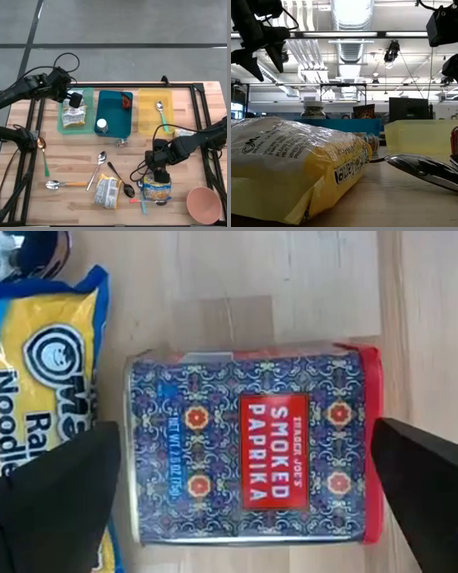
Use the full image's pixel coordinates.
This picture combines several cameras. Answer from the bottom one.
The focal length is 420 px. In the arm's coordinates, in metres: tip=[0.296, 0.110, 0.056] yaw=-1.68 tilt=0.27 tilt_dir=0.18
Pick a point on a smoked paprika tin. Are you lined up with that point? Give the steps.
Smoked paprika tin: pixel (249, 448)
Going straight down, the gripper lands at: (255, 430)
Error right in the picture ≈ -0.001 m
Error up in the picture ≈ -0.005 m
Picture right, in the arm's axes = (cos(yaw), sin(yaw)) = (cos(-1.68), sin(-1.68)) = (-0.109, -0.994)
Picture up, in the arm's axes = (-sin(yaw), cos(yaw)) = (0.994, -0.109)
Move = error right × picture right + error up × picture up = -0.001 × (-0.109, -0.994) + (-0.005) × (0.994, -0.109) = (-0.005, 0.002) m
New position = tip + move = (0.296, 0.110) + (-0.005, 0.002) = (0.291, 0.112) m
Distance to move = √((-0.005)² + 0.002²) = 0.005 m
Lined up (within 0.02 m)? 0.005 < 0.02, so yes
